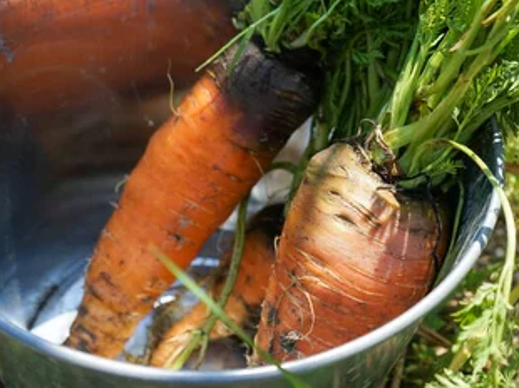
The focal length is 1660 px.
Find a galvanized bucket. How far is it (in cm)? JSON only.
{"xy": [76, 146], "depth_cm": 77.2}
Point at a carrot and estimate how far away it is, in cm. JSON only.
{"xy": [190, 188], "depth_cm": 70.9}
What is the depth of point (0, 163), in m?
0.730
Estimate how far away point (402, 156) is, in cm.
65.1
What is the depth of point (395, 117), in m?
0.648
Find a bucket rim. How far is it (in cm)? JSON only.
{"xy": [141, 368], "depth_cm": 56.4}
